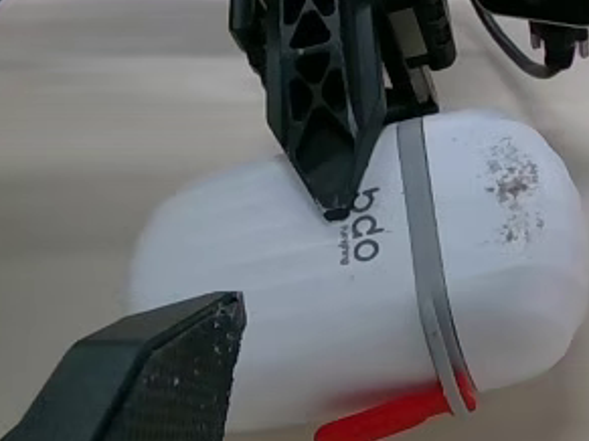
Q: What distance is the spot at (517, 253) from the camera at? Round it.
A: Looks like 16 cm.
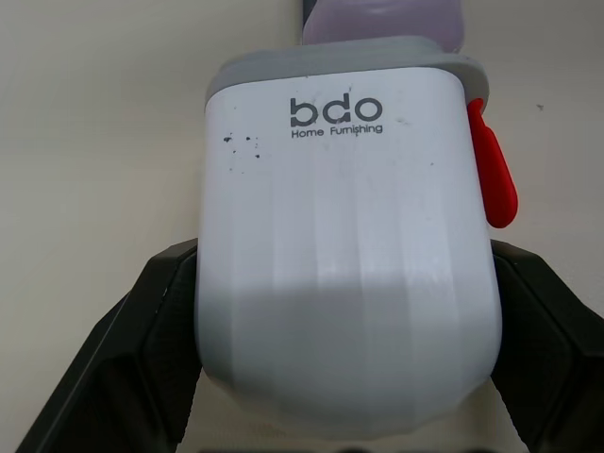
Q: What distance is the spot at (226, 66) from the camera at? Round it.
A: Looks like 9 cm.
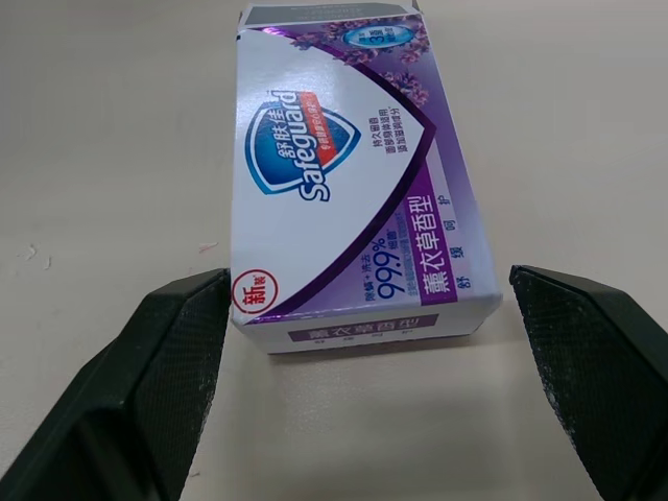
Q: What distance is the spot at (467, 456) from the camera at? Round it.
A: Looks like 10 cm.
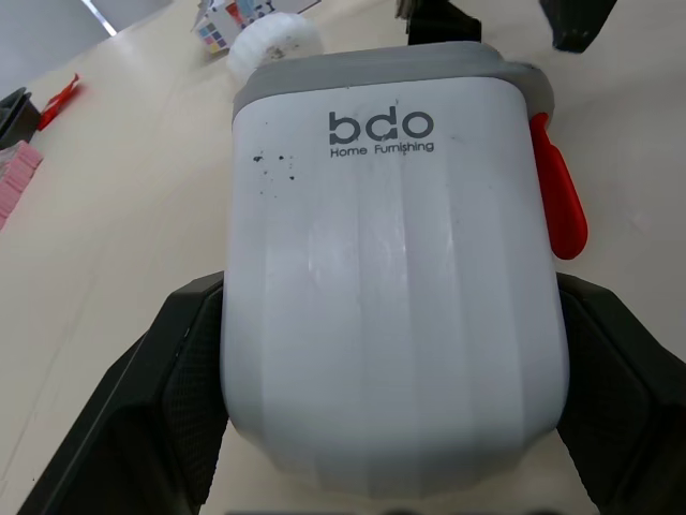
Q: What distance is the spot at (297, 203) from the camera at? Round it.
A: Looks like 8 cm.
